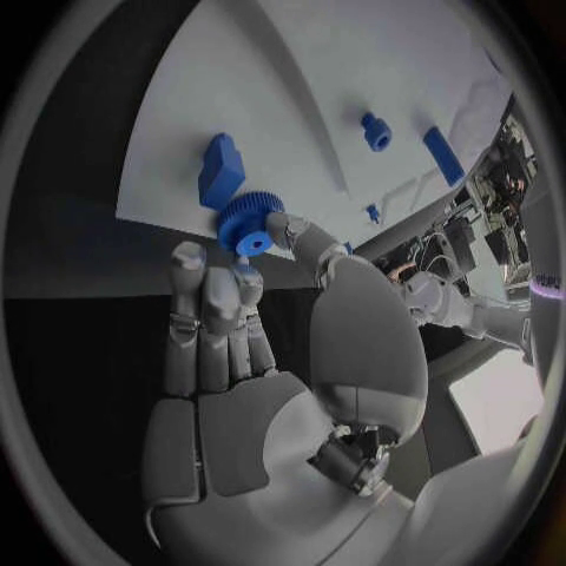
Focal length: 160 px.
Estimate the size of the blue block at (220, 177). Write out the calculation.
Actual size ~ 3.0 cm
Edge pixels: (213, 209), (231, 138)
Size in the image = sqrt((231 - 213)**2 + (209 - 138)**2) = 73 px
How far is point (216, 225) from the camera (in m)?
0.126
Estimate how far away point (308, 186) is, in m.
0.122
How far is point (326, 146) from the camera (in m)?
0.089
